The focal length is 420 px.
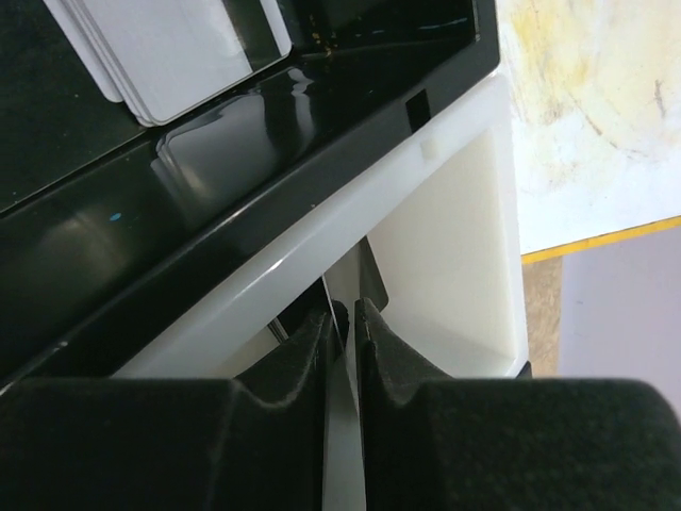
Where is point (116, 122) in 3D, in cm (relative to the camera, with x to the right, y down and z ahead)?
(-6.4, -3.8, 11.4)

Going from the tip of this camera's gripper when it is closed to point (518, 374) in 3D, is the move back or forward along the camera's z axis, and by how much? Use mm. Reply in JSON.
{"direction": "forward", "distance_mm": 20}

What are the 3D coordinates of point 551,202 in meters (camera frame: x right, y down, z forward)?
(0.097, -0.028, 0.197)

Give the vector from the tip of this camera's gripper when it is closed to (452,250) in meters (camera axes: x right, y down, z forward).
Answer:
(0.038, -0.019, -0.003)

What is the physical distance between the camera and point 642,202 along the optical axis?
0.205 metres

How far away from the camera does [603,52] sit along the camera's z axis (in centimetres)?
16.7

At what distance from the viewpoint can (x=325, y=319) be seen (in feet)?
0.394

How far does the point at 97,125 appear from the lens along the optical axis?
0.365 ft

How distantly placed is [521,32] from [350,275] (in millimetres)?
117

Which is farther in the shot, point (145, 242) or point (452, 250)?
point (452, 250)

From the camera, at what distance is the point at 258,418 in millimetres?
44

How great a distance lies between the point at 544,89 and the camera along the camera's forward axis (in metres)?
0.171

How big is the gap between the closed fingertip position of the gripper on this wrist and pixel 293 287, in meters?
0.074

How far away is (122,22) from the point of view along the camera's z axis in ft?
0.347

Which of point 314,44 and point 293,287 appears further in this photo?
point 314,44

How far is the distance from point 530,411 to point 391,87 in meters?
0.076

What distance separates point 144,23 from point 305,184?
2.99 inches

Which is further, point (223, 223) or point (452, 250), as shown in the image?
point (452, 250)

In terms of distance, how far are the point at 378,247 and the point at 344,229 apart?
0.330 ft

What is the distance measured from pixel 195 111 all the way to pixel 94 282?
0.078 meters

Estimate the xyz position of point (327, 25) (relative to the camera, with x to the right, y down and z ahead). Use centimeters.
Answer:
(-0.6, -7.2, 12.6)

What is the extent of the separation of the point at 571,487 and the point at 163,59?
5.12 inches

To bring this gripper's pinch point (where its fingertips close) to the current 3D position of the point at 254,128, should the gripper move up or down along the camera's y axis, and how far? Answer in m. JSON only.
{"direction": "up", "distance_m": 0.047}

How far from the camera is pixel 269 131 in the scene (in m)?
0.092

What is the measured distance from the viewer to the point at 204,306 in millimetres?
66

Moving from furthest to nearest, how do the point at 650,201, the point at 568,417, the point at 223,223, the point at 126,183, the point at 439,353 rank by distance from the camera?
1. the point at 650,201
2. the point at 439,353
3. the point at 126,183
4. the point at 223,223
5. the point at 568,417

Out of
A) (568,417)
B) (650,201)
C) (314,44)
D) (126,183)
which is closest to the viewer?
(568,417)
